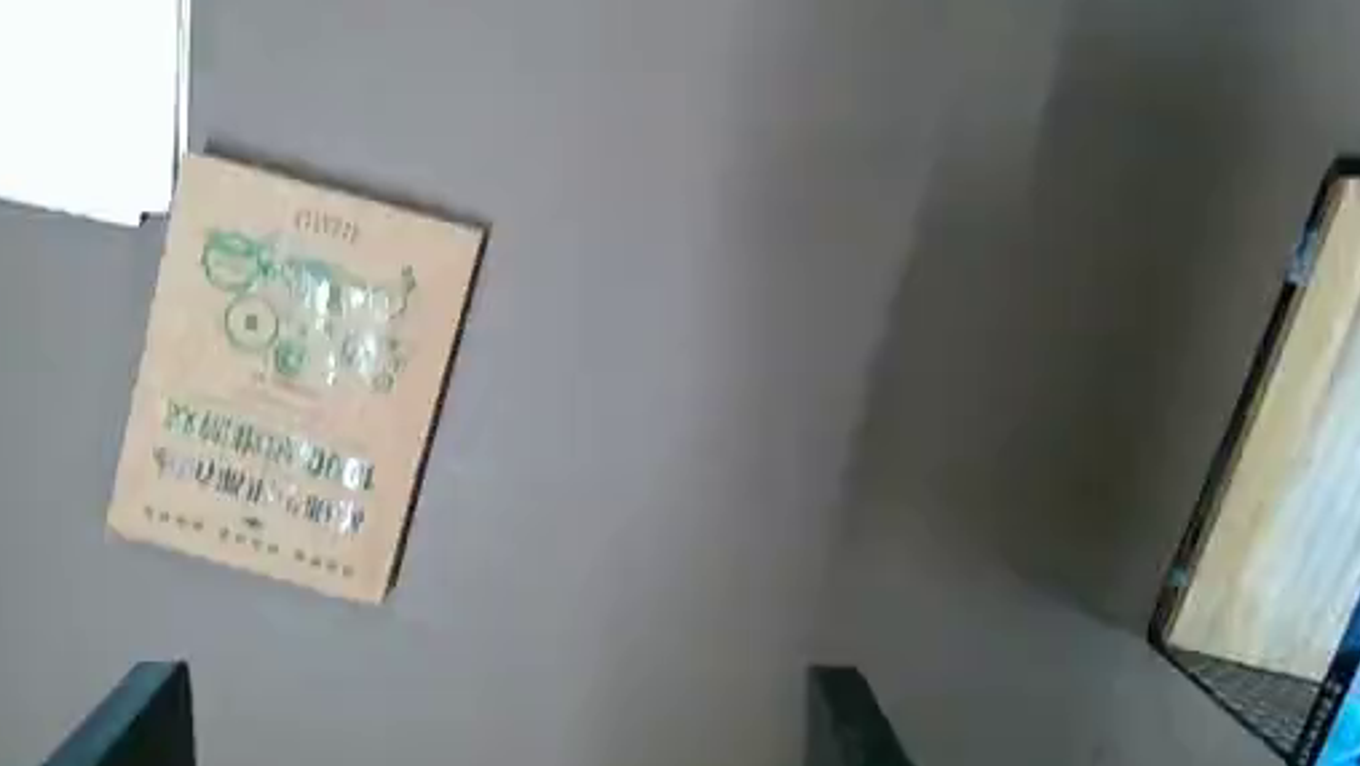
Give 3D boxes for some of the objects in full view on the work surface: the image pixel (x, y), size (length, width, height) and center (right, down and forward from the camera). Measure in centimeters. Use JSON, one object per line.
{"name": "brown cardboard box", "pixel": [301, 338], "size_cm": [23.4, 17.2, 2.0], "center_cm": [-22.4, 0.2, 57.7]}

